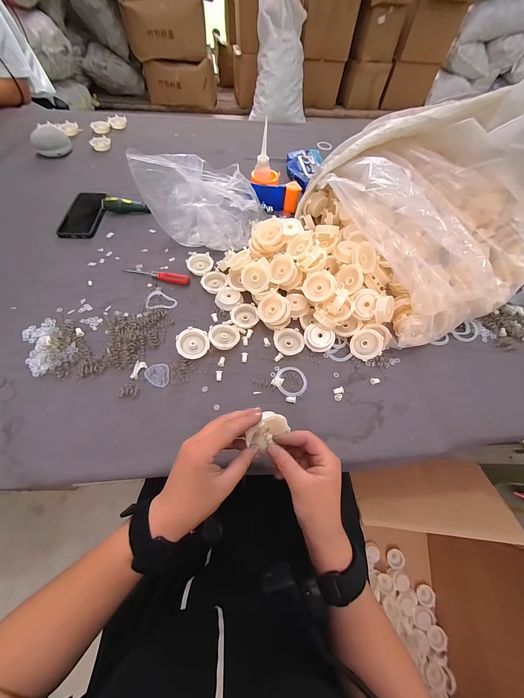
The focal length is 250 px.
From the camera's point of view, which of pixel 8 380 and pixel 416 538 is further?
pixel 416 538

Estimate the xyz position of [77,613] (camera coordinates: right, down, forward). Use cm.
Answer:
(-15.6, 22.4, 20.7)

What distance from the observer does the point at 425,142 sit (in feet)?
1.52

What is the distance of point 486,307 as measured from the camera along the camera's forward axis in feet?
1.40

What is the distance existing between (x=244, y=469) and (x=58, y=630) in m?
0.19

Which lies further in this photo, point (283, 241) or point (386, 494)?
point (386, 494)

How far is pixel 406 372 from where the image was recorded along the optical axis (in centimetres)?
43.5

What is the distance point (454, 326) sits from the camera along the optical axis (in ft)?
1.44

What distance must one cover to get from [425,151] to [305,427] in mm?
557

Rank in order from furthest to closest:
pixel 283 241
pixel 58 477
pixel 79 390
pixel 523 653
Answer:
pixel 523 653
pixel 283 241
pixel 79 390
pixel 58 477

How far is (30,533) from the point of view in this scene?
84.9 cm

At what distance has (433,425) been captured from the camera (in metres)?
0.40

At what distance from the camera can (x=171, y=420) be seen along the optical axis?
0.38m

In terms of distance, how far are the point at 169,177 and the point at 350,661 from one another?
725mm

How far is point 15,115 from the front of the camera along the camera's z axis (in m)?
0.84

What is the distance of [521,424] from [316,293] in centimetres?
39.5

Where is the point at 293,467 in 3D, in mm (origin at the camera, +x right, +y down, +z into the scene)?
(33, 124, 256)

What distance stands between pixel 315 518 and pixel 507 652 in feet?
2.67

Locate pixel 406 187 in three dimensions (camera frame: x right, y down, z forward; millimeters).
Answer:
(231, -260, 393)

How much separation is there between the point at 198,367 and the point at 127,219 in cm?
45.8

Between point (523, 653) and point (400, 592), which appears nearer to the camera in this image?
point (523, 653)

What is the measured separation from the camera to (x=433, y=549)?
816 millimetres

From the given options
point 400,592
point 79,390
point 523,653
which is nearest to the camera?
point 79,390
